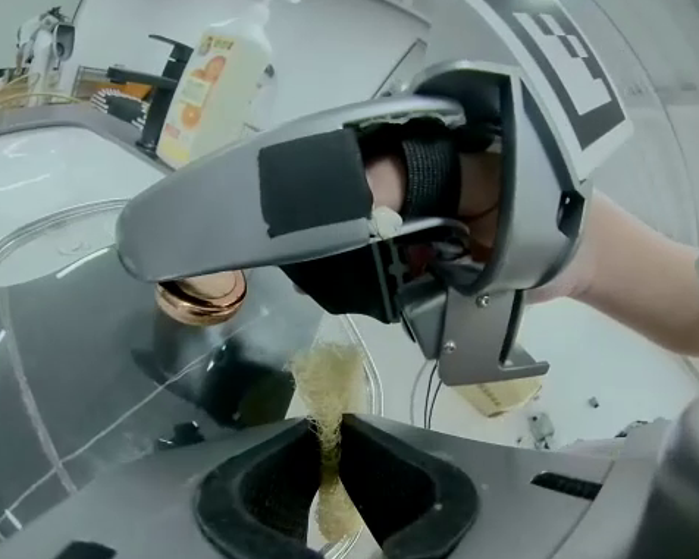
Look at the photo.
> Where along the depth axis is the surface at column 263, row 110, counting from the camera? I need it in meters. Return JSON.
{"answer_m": 2.285}
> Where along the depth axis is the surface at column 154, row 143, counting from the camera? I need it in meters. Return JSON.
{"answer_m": 0.269}
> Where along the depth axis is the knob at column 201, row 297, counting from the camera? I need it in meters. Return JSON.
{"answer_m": 0.087}
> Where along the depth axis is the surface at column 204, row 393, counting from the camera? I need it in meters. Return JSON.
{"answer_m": 0.101}
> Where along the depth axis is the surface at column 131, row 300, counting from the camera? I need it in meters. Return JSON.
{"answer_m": 0.108}
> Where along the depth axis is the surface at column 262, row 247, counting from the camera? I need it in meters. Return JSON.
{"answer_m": 0.061}
